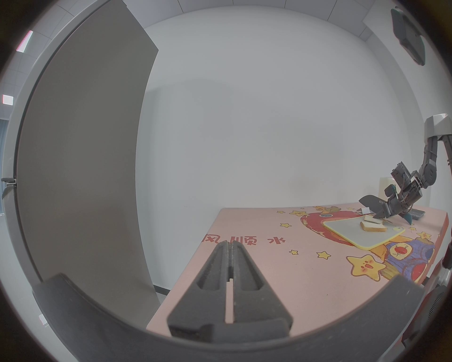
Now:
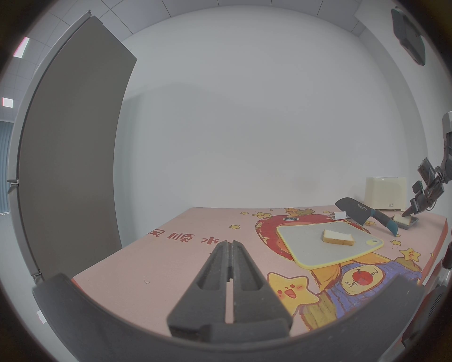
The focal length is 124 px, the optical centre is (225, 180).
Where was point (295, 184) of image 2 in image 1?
[321, 183]
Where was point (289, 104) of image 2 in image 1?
[314, 108]
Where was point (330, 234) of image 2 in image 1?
[368, 224]
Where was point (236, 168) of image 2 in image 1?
[268, 168]
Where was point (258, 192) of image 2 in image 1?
[289, 191]
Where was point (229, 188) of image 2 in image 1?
[262, 188]
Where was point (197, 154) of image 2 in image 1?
[228, 153]
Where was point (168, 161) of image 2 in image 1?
[196, 159]
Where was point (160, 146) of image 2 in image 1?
[185, 143]
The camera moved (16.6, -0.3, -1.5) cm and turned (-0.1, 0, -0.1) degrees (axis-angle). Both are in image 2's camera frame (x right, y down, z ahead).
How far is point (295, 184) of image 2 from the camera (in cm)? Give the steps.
Same point in image 1: (321, 183)
Lens distortion: too large to triangulate
Depth by eye ≈ 59.3 cm
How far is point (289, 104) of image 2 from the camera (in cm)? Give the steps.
Same point in image 1: (314, 108)
Lens distortion: too large to triangulate
Depth by eye ≈ 58.8 cm
